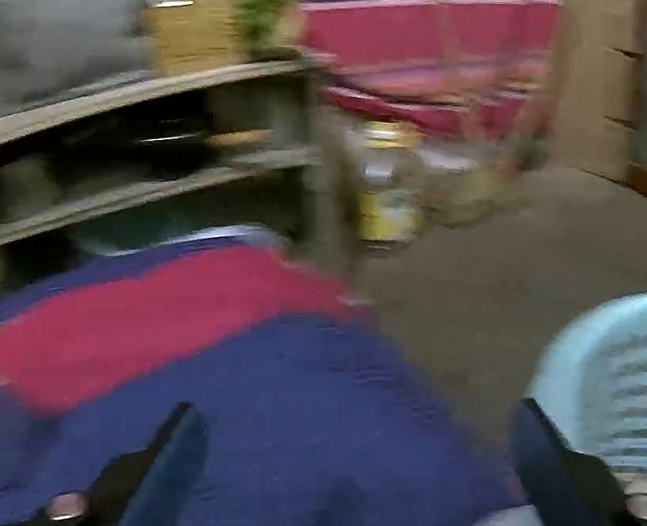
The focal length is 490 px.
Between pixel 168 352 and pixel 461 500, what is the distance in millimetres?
183

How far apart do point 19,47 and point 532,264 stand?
1261 mm

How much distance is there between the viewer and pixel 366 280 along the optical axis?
1177mm

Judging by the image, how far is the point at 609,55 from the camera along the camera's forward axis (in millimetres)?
1371

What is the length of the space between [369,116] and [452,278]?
1.703 feet

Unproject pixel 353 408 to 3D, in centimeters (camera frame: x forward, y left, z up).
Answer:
(23.3, -1.4, -7.1)

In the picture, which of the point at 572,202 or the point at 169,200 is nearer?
the point at 169,200

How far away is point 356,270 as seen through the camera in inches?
47.42

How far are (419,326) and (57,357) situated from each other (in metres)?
0.851

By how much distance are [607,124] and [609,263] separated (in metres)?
0.639

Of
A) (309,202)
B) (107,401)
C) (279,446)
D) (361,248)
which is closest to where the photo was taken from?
(279,446)

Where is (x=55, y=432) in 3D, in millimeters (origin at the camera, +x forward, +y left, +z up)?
(236, 153, -93)

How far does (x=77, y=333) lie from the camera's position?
0.295m

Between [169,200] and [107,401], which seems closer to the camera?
[107,401]

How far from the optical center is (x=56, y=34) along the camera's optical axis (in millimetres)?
721

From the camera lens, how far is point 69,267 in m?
0.987

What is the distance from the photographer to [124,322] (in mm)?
301

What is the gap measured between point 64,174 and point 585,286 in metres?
1.215

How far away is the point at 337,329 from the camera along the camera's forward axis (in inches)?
11.37

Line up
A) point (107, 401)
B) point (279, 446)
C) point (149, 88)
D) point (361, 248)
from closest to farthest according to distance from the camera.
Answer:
1. point (279, 446)
2. point (107, 401)
3. point (149, 88)
4. point (361, 248)

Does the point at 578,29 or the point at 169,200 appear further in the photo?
the point at 578,29

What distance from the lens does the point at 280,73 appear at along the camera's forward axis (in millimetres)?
830

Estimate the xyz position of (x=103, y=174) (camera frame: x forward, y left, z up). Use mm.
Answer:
(956, 466, 188)
